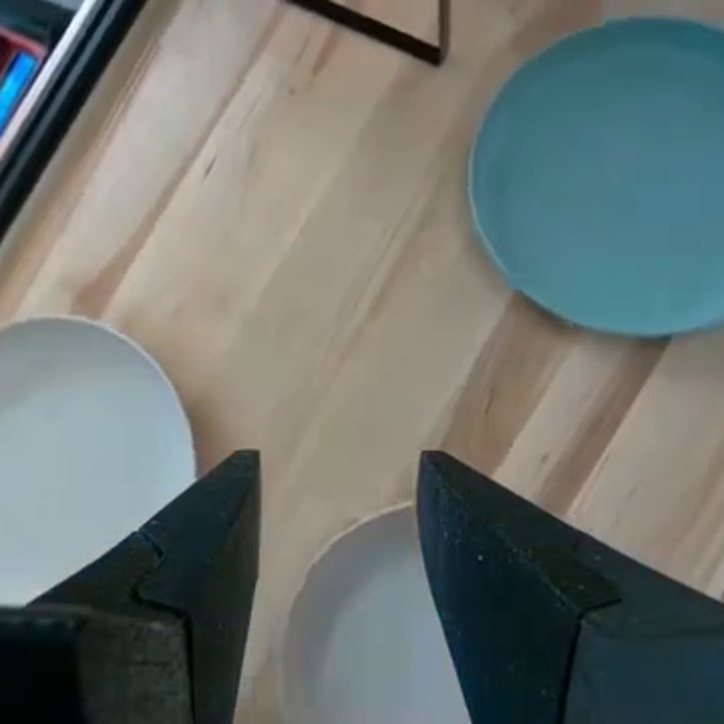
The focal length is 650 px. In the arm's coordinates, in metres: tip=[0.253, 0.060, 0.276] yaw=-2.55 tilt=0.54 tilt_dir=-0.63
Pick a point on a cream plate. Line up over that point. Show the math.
Cream plate: pixel (43, 453)
Where the gripper would land: (405, 474)
Gap right in the picture: about -0.236 m
Gap up in the picture: about 0.014 m
Picture right, in the arm's axes = (cos(yaw), sin(yaw)) = (cos(-2.55), sin(-2.55)) = (-0.830, -0.558)
Picture up, in the arm's axes = (-sin(yaw), cos(yaw)) = (0.558, -0.830)
Move = gap right * picture right + gap up * picture up = -0.236 * (-0.830, -0.558) + 0.014 * (0.558, -0.830) = (0.204, 0.120) m
Target = tip + move = (0.253, 0.060) + (0.204, 0.120) = (0.457, 0.180) m
Distance to move = sqrt(0.204^2 + 0.120^2) = 0.237 m
Lined up already (within 0.02 m)? 0.237 >= 0.02, so no
